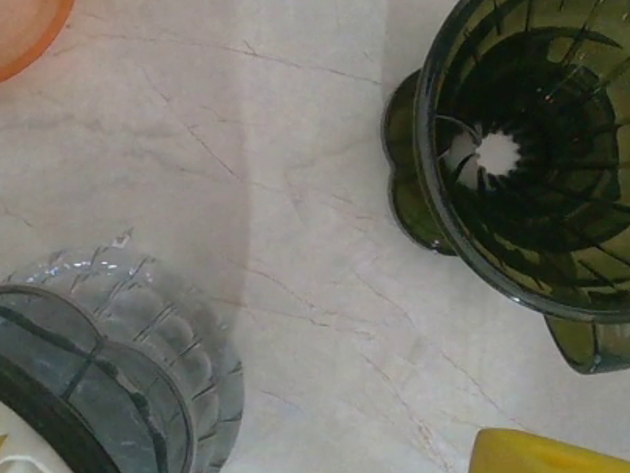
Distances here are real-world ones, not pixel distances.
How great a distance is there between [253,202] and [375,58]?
75 mm

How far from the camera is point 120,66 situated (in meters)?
0.24

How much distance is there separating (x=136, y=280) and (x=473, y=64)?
0.15 metres

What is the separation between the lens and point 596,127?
8.92 inches

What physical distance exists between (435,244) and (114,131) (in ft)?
0.44

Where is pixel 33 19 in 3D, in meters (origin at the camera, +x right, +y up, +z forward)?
(-0.113, 0.087, 0.233)

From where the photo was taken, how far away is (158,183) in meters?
0.24

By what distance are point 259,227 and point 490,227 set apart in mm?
87

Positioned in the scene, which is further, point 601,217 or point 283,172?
point 283,172

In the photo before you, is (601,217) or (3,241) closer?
(601,217)

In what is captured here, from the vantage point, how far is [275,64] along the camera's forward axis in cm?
24.5

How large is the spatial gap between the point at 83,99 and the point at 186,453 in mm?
150

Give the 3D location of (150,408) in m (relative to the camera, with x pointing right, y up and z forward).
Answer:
(-0.041, -0.043, 0.150)

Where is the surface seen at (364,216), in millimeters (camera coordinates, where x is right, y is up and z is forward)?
(19, 8, 250)

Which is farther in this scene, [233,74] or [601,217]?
[233,74]

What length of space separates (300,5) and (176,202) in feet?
0.30

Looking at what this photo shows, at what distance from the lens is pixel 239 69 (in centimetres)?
24.4

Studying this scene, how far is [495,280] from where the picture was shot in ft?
0.56

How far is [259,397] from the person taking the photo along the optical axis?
0.25m

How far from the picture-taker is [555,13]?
0.19 m

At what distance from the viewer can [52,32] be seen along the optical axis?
0.23m
